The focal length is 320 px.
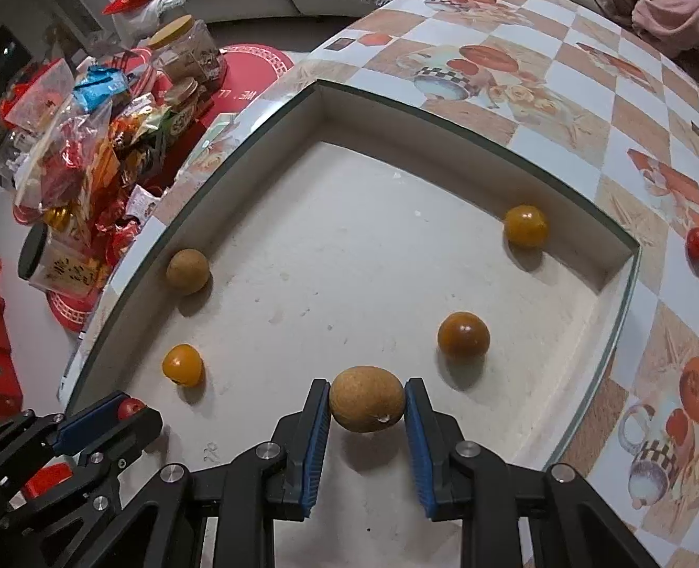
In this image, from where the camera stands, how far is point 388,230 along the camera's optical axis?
0.545ft

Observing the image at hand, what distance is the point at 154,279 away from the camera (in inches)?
6.38

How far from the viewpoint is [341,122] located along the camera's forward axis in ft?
0.640

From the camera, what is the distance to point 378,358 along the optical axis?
0.473 feet

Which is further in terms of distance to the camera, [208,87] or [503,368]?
[208,87]

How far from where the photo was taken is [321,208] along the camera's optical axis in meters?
0.177

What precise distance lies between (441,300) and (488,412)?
5.7cm

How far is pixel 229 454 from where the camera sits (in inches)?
5.44

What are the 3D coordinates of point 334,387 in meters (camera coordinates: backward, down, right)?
(-0.110, 0.036, -0.006)

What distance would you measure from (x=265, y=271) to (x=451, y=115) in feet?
0.519

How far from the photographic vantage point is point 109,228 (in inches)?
16.40

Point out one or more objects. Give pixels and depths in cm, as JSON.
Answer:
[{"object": "white tray", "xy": [374, 124], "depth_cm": 18.0}]

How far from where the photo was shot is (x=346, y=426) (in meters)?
0.108

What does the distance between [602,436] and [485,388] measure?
0.077 m

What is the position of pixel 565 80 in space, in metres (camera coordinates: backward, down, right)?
(-0.190, -0.182, 0.181)

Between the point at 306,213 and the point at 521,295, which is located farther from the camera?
the point at 306,213

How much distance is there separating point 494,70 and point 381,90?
98 millimetres

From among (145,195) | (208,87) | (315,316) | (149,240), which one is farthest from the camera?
(208,87)
